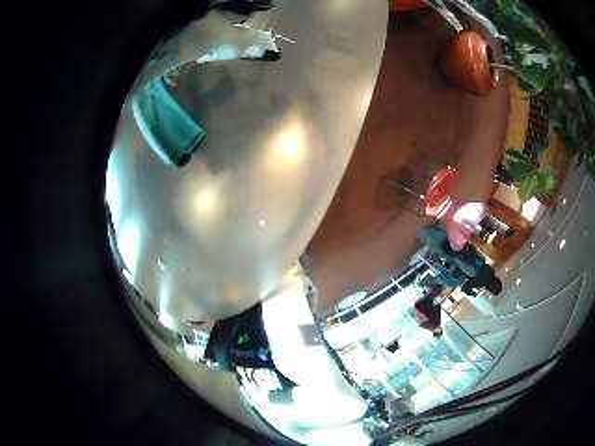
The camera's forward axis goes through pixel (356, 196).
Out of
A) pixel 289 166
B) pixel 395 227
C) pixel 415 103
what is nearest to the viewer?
pixel 289 166

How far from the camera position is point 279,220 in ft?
0.419

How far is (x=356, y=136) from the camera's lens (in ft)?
0.413

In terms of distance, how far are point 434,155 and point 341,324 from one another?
3567 mm

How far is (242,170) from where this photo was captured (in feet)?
0.301

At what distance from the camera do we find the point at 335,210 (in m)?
1.161

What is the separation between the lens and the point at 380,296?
2.658m

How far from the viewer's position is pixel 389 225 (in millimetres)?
1643

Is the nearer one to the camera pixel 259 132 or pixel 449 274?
pixel 259 132

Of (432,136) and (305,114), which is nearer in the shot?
(305,114)

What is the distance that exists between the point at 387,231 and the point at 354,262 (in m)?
0.597

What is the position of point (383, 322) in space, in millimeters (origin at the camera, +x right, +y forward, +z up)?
(653, 2638, -3096)

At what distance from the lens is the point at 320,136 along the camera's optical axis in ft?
0.366

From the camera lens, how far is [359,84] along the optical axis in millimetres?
103

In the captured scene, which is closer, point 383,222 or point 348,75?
point 348,75

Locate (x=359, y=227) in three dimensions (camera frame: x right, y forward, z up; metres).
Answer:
(0.025, 1.408, -0.320)

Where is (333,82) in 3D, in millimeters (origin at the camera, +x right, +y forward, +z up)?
(-19, 94, 94)

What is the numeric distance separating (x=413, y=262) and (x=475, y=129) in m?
2.929

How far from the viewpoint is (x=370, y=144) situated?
1.014m

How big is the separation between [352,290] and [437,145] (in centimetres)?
254.4

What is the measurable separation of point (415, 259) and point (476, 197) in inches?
99.32

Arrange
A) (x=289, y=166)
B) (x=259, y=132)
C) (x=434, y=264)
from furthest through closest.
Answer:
(x=434, y=264) > (x=289, y=166) > (x=259, y=132)

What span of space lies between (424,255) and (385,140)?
9.667 feet
